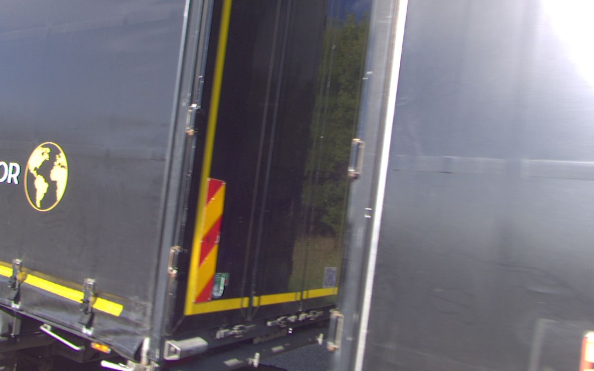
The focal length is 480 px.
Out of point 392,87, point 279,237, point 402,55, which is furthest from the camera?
point 279,237

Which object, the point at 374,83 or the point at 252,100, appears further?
the point at 252,100

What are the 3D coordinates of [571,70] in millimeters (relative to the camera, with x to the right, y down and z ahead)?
(766, -307, 1424)

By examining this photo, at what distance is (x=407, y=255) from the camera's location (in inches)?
67.6

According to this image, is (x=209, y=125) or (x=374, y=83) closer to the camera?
(x=374, y=83)

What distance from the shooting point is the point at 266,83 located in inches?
92.2

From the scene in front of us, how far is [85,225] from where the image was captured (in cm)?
228

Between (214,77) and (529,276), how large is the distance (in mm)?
1524

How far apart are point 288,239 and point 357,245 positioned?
1124 millimetres

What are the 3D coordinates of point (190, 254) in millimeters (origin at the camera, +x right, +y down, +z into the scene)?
(-444, 274, 1968)

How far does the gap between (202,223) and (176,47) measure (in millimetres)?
770

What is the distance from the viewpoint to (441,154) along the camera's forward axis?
5.05 ft

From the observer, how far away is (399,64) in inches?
67.2

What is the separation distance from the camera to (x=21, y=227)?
2.60 m

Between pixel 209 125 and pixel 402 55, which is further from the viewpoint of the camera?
pixel 209 125

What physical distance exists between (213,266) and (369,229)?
3.07ft

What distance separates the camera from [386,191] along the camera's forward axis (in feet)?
5.38

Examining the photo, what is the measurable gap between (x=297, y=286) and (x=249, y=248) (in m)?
0.64

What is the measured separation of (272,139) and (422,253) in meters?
1.20

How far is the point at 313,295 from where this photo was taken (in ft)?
10.7

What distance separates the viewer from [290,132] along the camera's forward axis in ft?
8.05

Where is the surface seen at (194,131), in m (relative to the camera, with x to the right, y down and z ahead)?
(-0.45, -0.22, 2.08)

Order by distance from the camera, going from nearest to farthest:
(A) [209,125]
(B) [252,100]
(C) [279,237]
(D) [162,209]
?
(A) [209,125] → (D) [162,209] → (B) [252,100] → (C) [279,237]
